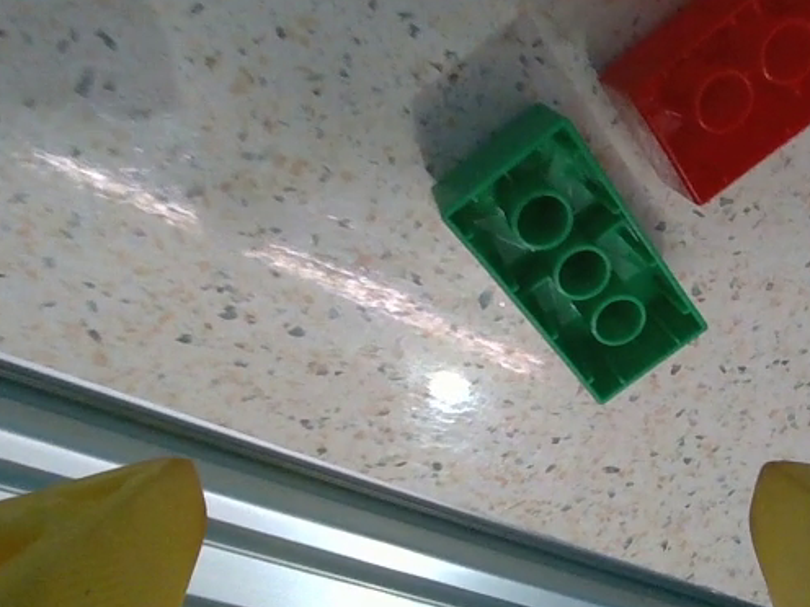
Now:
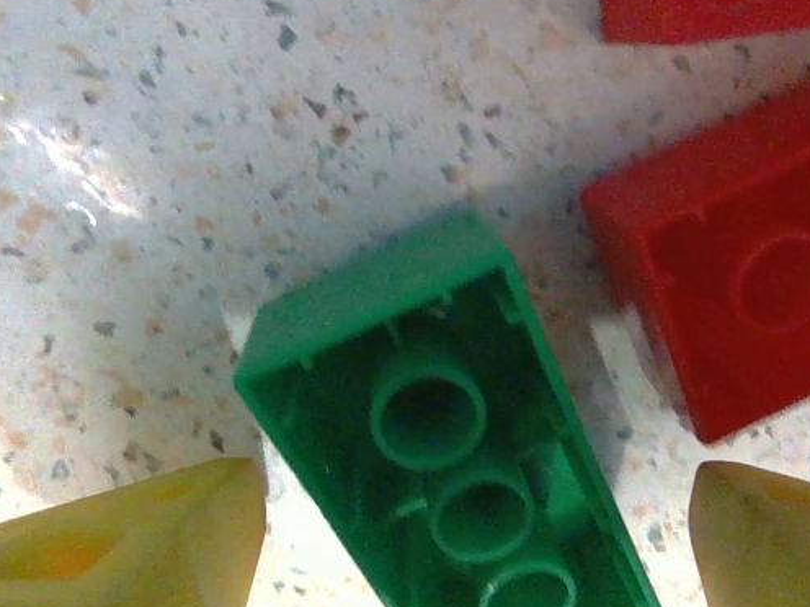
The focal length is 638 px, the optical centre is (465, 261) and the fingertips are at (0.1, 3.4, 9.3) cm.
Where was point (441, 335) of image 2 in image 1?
[536, 174]
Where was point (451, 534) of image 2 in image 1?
[567, 286]
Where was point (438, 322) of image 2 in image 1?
[533, 171]
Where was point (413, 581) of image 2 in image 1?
[553, 319]
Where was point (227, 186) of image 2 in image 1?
[396, 124]
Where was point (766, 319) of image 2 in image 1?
[719, 125]
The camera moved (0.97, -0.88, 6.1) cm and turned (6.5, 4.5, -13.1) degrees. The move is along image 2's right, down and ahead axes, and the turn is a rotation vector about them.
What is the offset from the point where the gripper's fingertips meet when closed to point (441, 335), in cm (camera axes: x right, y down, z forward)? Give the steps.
Same point in image 1: (536, 174)
Lens distortion: small
With the camera's turn undone = (536, 174) rotated by (-6.5, -4.5, 13.1) degrees = (495, 259)
Shift in y = 259 − 335 = -76 px
Pixels from centre = 259 − 261 = -2 px
Depth = (focal length × move down − pixels from centre × move ahead) / shift = (638 × (-0.88) − (-2) × 6.1) / (-76) = (-561.44 − (-12.2)) / (-76) = -549.24 / (-76) = 7.2 cm
Right of the camera = (x − centre x) × depth / focal length = (441 − 465) × 7.2 / 638 = -0.3 cm
Down from the camera = (y − centre y) × depth / focal length = (335 − 261) × 7.2 / 638 = 0.8 cm
Offset = (right, down, depth) − fingertips = (-0.3, 0.8, 7.2) − (0.1, 3.4, 9.3) = (-0.4, -2.6, -2.1) cm
Between the fingers? no
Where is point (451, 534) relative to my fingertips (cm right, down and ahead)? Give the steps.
Same point in image 1: (567, 286)
Lens distortion: small
With the camera's turn undone = (567, 286) rotated by (-6.5, -4.5, 13.1) degrees = (501, 375)
Shift in y = 375 − 534 = -159 px
Pixels from centre = 375 − 261 = 114 px
Depth = (focal length × move down − pixels from centre × move ahead) / shift = (638 × (-0.88) − 114 × 6.1) / (-159) = (-561.44 − 695.4) / (-159) = -1256.84 / (-159) = 7.9 cm
Right of the camera = (x − centre x) × depth / focal length = (451 − 465) × 7.9 / 638 = -0.2 cm
Down from the camera = (y − centre y) × depth / focal length = (534 − 261) × 7.9 / 638 = 3.4 cm
Offset = (right, down, depth) − fingertips = (-0.2, 3.4, 7.9) − (0.1, 3.4, 9.3) = (-0.3, 0.0, -1.4) cm
Between the fingers? yes
